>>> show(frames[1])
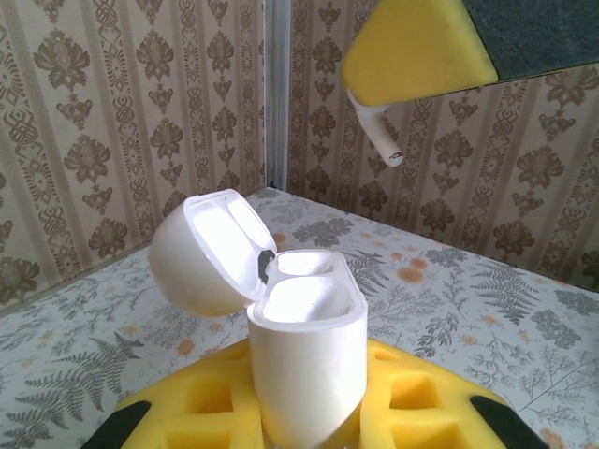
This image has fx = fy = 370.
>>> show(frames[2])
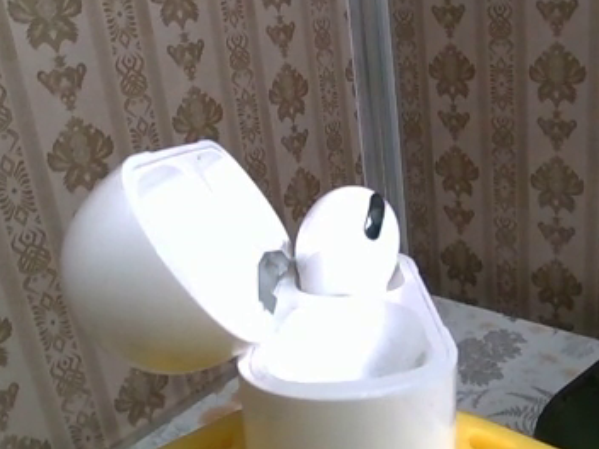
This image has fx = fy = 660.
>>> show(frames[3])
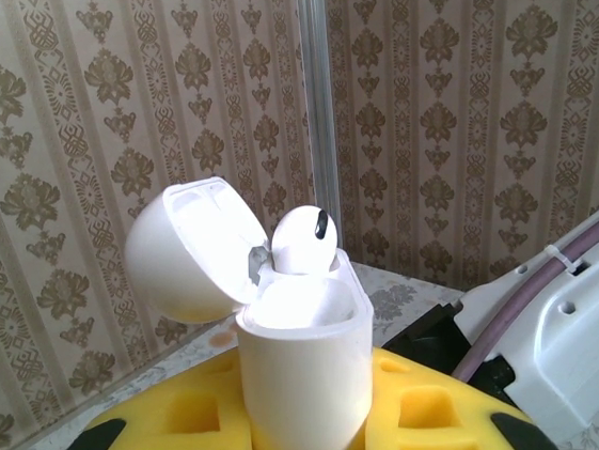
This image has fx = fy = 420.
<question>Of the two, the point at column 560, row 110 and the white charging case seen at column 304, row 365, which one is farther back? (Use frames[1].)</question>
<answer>Looks like the point at column 560, row 110.</answer>
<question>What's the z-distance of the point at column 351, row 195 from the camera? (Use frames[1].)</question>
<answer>Roughly 83.3cm from the viewpoint.</answer>
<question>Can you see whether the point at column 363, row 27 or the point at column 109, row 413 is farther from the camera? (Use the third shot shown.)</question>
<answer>My answer is the point at column 363, row 27.</answer>
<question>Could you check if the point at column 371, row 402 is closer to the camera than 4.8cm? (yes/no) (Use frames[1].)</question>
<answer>no</answer>
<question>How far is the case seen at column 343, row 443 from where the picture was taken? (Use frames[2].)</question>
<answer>It's roughly 5.7cm from the lens.</answer>
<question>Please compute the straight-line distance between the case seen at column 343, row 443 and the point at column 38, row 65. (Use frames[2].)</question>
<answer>~61.9cm</answer>
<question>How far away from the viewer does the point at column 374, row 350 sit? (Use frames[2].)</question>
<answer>Close to 7.2cm.</answer>
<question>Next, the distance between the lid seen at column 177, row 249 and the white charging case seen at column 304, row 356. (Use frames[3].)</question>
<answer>Somewhere around 2.2cm.</answer>
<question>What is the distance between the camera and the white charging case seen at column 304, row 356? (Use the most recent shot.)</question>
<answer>About 5.7cm from the camera.</answer>
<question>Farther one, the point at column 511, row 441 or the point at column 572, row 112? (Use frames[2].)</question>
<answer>The point at column 572, row 112, by depth.</answer>
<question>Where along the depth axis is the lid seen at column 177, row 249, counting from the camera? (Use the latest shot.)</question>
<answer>5.4cm.</answer>
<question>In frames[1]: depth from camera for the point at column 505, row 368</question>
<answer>It's roughly 43.0cm from the lens.</answer>
